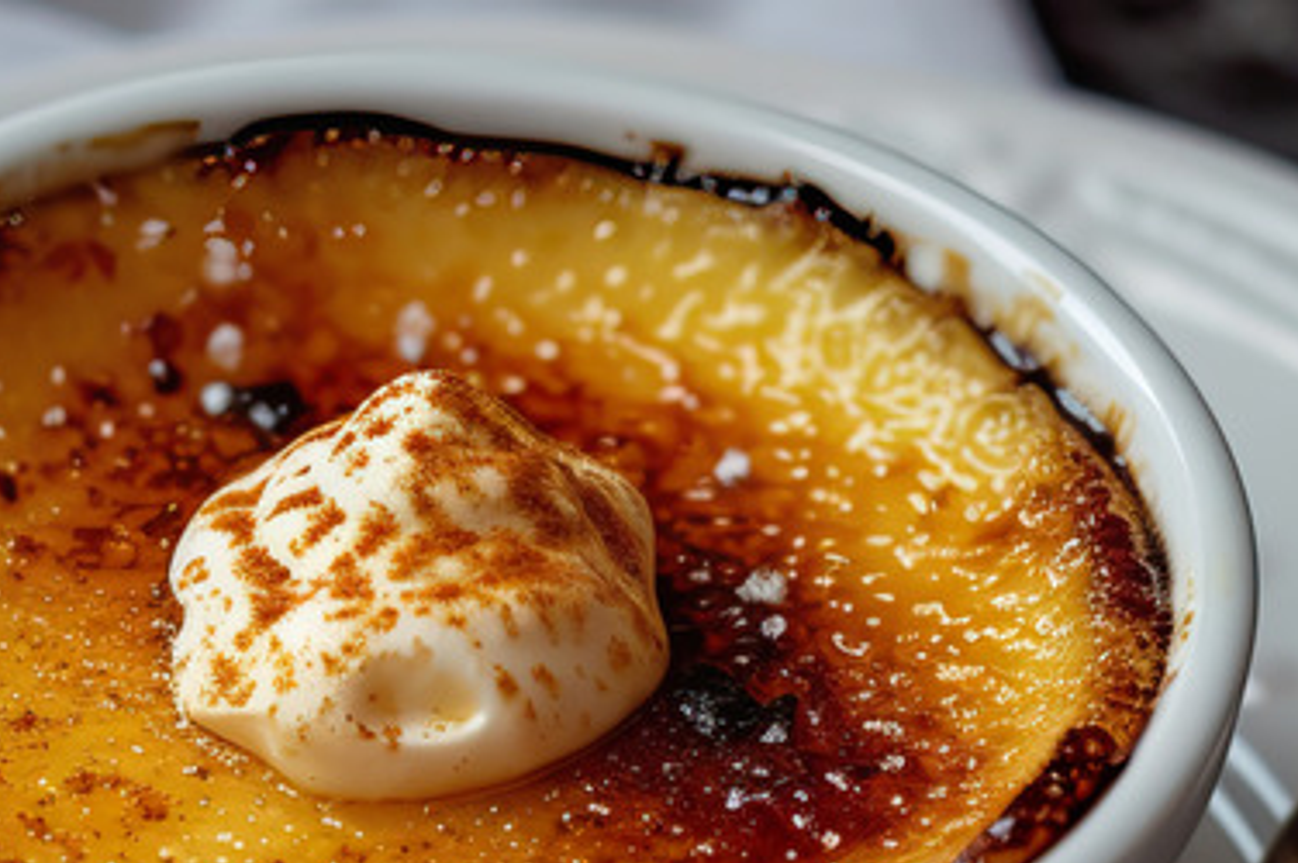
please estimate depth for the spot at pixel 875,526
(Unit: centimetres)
27.0

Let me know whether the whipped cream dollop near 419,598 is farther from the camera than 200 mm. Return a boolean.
True

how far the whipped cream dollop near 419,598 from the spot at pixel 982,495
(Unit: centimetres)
3.9

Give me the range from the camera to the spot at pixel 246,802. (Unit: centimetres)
24.8

